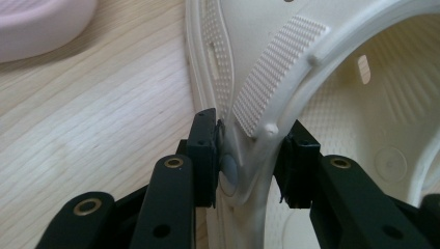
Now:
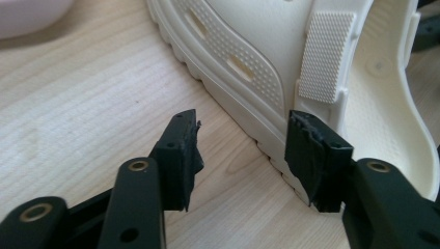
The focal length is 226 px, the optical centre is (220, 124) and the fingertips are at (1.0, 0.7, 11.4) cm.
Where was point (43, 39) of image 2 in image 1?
[68, 53]
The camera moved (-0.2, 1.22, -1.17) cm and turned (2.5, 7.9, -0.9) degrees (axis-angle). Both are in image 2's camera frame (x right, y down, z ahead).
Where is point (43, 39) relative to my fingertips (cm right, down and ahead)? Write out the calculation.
In image 1: (68, 53)
Lens distortion: small
Without the rotation = (68, 53) rotated by (-2.5, -7.9, 0.9) degrees = (22, 54)
Disparity in x = 22 - 43 = -21 px
Pixels from centre = 22 - 220 = -198 px
Depth = (focal length · move right - pixels from centre · move ahead) / disparity = (226 · (-0.2) - (-198) · (-1.17)) / (-21) = (-45.2 - 231.66) / (-21) = -276.86 / (-21) = 13.2 cm
Right of the camera ≈ -10.5 cm
Down from the camera ≈ -5.0 cm
From the fingertips = (right, down, depth) - fingertips = (-10.5, -5.0, 13.2) - (1.0, 0.7, 11.4) = (-11.5, -5.7, 1.8) cm
Would closing now pinch that exact spot? no
